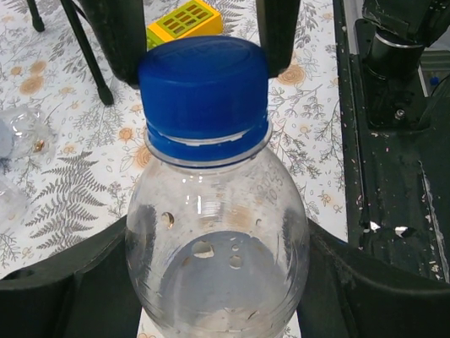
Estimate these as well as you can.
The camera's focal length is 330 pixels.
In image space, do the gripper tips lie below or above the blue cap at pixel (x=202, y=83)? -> below
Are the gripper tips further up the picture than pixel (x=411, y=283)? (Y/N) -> Y
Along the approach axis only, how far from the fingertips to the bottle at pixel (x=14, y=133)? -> 24 cm
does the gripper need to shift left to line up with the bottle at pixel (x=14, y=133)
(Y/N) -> Y
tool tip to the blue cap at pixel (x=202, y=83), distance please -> 9 cm
